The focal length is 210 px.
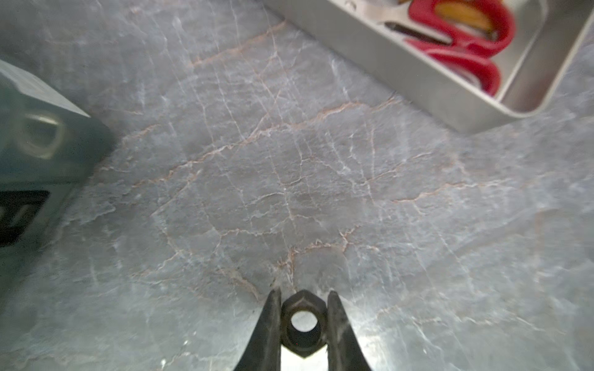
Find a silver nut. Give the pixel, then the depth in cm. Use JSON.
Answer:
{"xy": [304, 347], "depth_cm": 8.5}

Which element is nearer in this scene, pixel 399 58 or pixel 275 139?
pixel 399 58

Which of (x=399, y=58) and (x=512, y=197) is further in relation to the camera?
(x=512, y=197)

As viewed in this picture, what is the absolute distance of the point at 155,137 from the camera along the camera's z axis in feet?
0.379

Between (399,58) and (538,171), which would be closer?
(399,58)

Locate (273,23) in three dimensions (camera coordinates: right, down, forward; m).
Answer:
(-0.017, -0.085, 0.118)

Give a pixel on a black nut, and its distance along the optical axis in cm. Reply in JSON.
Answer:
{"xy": [302, 301], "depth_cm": 9.7}

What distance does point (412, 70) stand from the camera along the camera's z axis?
0.315ft

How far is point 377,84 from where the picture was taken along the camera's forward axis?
0.384 feet

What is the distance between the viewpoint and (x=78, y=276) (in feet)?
0.371

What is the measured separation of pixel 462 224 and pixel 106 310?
0.200 metres

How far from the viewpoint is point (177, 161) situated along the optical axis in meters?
0.115

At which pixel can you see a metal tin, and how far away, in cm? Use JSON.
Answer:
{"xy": [401, 73], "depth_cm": 10.2}

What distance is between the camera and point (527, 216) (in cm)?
11.6

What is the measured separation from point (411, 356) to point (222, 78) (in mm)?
178

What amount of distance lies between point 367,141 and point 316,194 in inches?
1.55

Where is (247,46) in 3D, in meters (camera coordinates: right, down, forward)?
(-0.032, -0.073, 0.117)

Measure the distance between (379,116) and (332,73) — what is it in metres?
0.035

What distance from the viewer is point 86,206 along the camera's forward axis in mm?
114

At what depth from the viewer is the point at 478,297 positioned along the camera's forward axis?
0.375ft
